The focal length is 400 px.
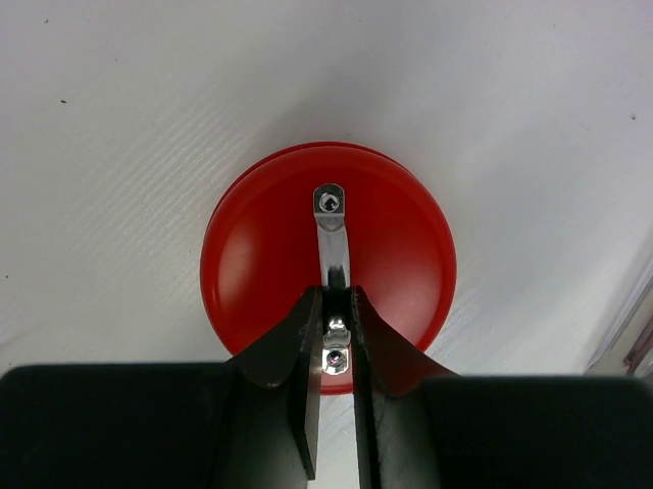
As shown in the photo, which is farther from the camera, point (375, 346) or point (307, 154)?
point (307, 154)

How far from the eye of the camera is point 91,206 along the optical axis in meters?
0.17

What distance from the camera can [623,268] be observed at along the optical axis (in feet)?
0.62

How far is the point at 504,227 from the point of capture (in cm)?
18.1

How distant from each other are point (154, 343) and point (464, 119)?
0.559 feet

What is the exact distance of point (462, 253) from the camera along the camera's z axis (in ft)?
0.60

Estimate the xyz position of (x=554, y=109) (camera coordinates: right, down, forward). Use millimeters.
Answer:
(97, -59, 172)

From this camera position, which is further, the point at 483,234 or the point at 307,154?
the point at 483,234

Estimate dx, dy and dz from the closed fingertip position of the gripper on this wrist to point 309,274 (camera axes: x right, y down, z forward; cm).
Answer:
(-0.9, -0.8, 0.4)

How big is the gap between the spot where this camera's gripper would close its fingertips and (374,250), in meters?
0.02

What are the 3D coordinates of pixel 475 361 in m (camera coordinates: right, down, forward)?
(0.071, 0.057, 0.194)

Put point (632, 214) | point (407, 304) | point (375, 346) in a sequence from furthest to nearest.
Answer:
1. point (632, 214)
2. point (407, 304)
3. point (375, 346)

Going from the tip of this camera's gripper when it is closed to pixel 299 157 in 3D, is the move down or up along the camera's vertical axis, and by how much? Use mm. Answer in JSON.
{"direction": "up", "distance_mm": 52}

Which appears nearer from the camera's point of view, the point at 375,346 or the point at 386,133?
the point at 375,346

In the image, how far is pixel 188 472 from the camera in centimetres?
3.0

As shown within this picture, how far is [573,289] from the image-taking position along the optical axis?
0.19m

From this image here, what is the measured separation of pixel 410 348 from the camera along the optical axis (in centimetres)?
9.0

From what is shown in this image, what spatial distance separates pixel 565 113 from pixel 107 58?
0.19 metres

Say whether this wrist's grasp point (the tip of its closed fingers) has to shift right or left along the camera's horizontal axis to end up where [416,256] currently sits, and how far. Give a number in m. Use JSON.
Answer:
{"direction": "right", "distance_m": 0.033}

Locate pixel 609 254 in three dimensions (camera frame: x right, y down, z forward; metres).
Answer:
(0.132, 0.004, 0.187)

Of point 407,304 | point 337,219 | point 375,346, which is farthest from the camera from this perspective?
point 407,304

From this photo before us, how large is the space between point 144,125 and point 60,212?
52 mm

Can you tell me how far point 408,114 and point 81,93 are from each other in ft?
0.44

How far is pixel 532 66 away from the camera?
0.17 meters

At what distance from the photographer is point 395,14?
0.523ft

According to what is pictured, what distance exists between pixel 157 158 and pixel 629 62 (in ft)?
0.67

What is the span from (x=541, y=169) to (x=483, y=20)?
0.07 m
